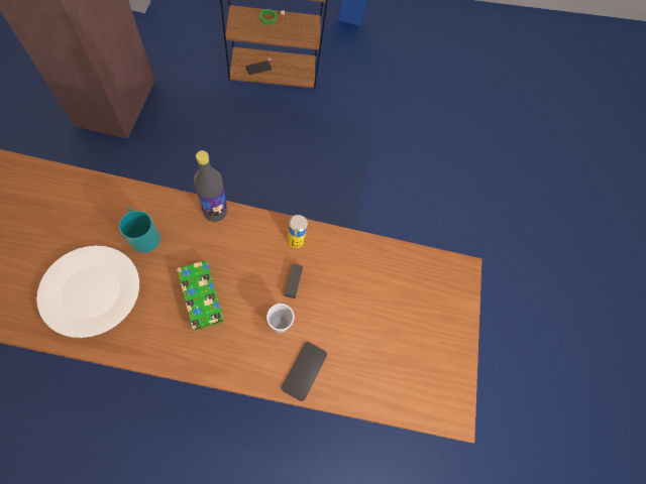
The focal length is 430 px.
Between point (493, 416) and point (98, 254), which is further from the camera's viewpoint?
point (493, 416)

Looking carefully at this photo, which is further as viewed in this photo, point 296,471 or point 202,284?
point 296,471

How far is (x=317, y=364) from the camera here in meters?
1.193

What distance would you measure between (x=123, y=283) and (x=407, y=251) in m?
0.853

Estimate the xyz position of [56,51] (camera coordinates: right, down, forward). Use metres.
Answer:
(-1.156, -0.824, 1.859)

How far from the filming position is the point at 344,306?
4.189 feet

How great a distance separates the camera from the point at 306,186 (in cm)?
240.0

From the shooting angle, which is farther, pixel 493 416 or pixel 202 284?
pixel 493 416

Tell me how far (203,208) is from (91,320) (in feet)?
1.409

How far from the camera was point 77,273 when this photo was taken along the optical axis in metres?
1.215

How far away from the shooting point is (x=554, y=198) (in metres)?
2.574

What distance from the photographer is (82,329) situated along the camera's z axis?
1150 mm

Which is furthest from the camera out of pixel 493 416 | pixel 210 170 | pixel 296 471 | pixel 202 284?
pixel 493 416

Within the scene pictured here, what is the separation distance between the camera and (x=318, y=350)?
3.965ft

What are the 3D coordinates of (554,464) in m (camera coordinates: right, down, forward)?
(1.067, 1.025, 1.978)

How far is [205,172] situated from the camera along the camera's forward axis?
111.7 cm

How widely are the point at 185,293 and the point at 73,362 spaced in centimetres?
108.6

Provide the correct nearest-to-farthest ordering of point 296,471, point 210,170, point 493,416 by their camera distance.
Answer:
point 210,170 < point 296,471 < point 493,416

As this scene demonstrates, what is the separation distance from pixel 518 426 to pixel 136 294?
5.945 feet

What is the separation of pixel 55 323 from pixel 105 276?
17.0cm

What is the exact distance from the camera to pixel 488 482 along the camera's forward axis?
6.280ft

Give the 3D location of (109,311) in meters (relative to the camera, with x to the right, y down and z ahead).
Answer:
(-0.589, 0.191, 1.185)

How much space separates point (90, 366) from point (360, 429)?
1238 millimetres
